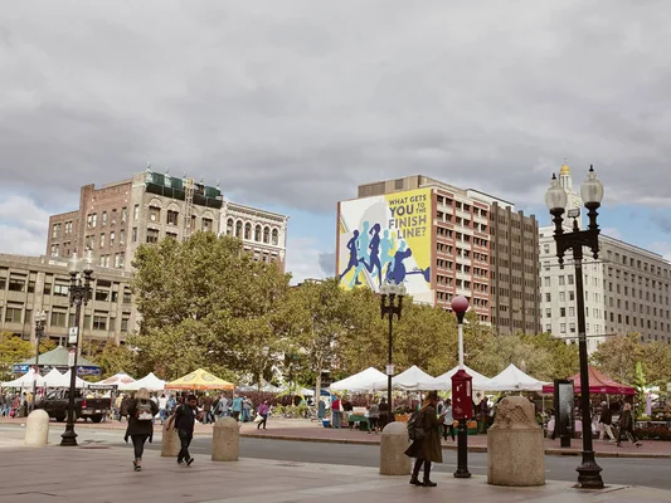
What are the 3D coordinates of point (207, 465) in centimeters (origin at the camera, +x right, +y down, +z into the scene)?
(-309, 517, 1895)

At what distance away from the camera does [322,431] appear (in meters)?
39.4

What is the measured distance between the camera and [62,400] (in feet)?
141

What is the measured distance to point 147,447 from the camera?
26.4m

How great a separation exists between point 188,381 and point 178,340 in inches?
490

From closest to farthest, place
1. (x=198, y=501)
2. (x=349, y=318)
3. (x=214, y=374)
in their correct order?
(x=198, y=501), (x=214, y=374), (x=349, y=318)

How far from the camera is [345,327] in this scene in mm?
72493

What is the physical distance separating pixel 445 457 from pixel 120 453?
32.6ft

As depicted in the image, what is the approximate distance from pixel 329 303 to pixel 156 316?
17.3 meters

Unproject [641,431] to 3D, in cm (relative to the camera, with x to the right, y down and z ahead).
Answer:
(1298, 767, 3314)

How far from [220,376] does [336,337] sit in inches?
630

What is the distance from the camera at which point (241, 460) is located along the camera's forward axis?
20770mm

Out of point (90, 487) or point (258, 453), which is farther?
point (258, 453)

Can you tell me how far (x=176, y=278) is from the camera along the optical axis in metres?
60.6

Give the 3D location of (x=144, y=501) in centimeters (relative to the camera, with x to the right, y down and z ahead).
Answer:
(-299, 390, 1230)

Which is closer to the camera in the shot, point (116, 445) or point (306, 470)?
point (306, 470)

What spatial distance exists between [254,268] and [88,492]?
52.0 metres

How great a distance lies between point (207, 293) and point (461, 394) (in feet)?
152

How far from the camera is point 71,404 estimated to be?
2534cm

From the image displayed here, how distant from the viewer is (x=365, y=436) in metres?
35.8

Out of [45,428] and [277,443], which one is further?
[277,443]

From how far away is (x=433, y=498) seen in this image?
12.7m

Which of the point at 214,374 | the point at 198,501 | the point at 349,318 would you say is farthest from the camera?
the point at 349,318
